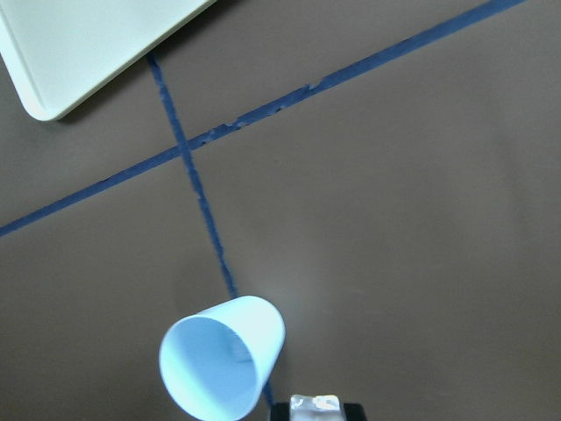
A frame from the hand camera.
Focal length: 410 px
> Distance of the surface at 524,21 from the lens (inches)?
10.6 inches
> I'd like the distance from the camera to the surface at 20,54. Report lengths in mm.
418 millimeters
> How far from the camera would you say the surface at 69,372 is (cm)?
43.7 centimeters
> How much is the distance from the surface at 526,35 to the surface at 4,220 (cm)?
52.1 centimeters
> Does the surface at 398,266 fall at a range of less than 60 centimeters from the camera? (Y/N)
Y
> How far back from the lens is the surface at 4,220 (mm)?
450 millimeters
